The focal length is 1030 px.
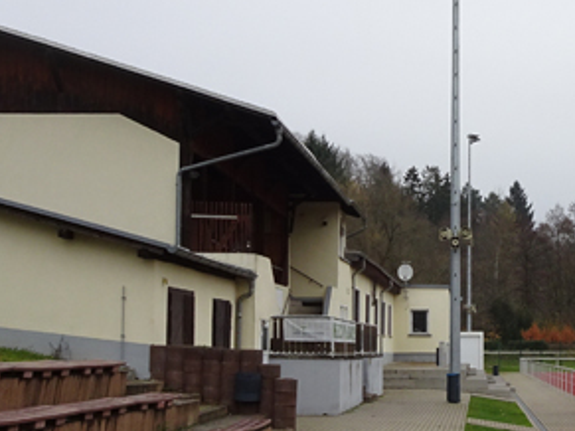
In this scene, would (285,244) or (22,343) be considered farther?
(285,244)

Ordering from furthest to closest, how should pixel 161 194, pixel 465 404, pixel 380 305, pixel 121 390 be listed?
1. pixel 380 305
2. pixel 465 404
3. pixel 161 194
4. pixel 121 390

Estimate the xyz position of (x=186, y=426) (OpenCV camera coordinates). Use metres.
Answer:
(-1.31, 2.83, 14.07)

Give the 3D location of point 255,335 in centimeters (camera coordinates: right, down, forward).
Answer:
(-64, 262, 2274)

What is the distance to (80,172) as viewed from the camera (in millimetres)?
22865

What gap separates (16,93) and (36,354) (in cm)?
986

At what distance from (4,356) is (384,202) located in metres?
62.1

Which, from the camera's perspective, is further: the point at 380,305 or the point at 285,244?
the point at 380,305

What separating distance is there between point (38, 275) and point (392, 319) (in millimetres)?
38593

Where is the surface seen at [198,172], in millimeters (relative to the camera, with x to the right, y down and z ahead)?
(-1906, -926, 23970)

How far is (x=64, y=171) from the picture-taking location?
23.0 metres

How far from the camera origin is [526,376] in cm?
5127

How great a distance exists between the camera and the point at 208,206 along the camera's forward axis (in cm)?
2471

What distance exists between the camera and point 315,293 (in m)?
32.5

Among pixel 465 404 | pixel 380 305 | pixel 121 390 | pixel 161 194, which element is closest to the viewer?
pixel 121 390

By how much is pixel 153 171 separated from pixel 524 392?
2035 centimetres

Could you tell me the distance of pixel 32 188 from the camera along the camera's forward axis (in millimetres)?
22949

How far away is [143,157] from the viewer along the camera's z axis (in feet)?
74.4

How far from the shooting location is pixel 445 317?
5526 cm

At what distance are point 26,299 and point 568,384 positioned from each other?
2531cm

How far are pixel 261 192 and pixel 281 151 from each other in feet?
5.38

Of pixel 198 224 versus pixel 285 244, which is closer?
pixel 198 224

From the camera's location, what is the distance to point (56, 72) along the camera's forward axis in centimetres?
2361
